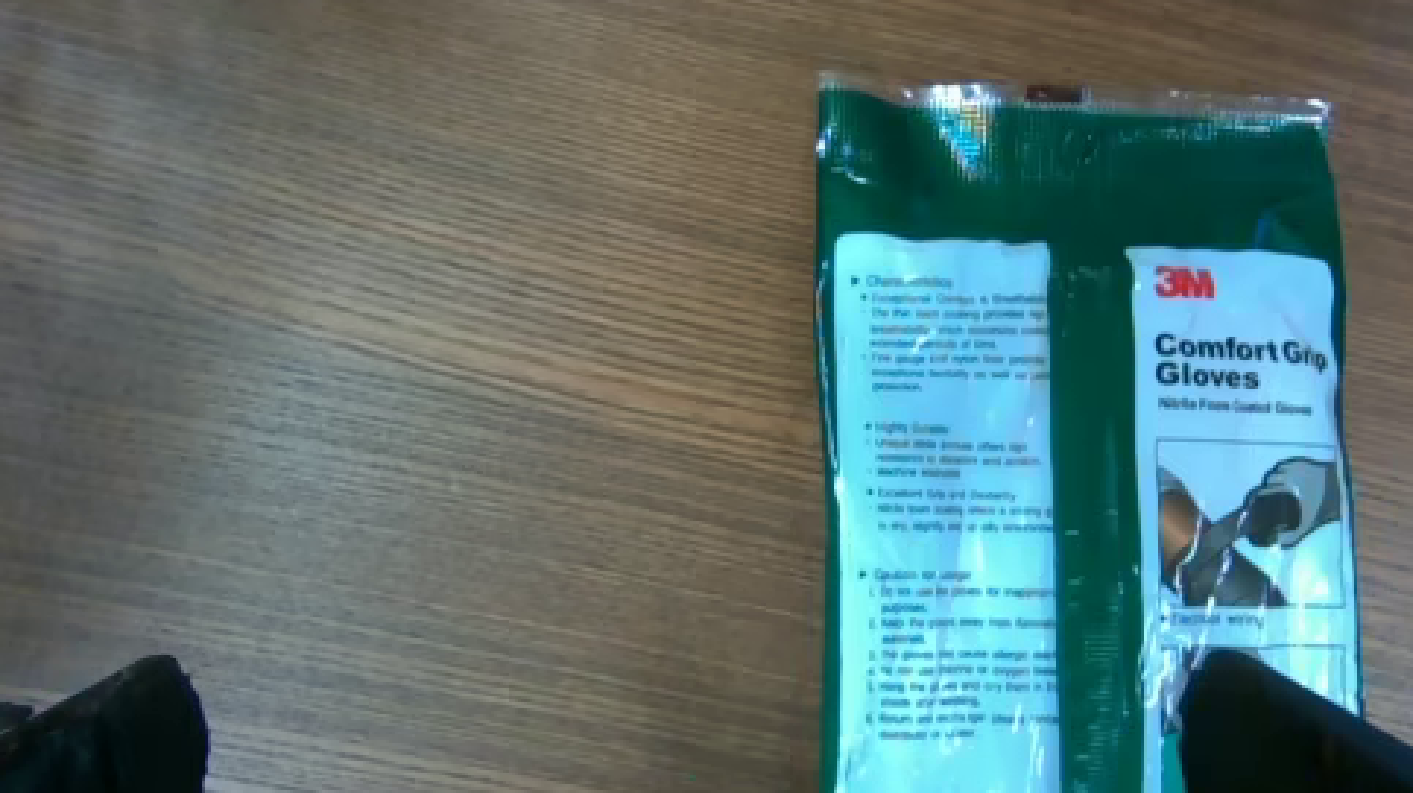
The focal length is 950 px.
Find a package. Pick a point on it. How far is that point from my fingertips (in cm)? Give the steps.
Where the fingertips would meet: at (690, 710), depth ≈ 9.5 cm
Package: at (1083, 299), depth ≈ 23.0 cm
Ahead = object depth - fingertip depth = 23.0 - 9.5 = 13.5 cm
Right of the fingertips ≈ 9.4 cm
Down from the fingertips ≈ -5.2 cm
Straight-line distance = √(ahead² + right² + down²) = √(13.5² + 9.4² + (-5.2)²) = 17.3 cm
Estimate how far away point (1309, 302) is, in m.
0.236
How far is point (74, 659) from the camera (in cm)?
22.0
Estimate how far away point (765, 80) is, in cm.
24.6
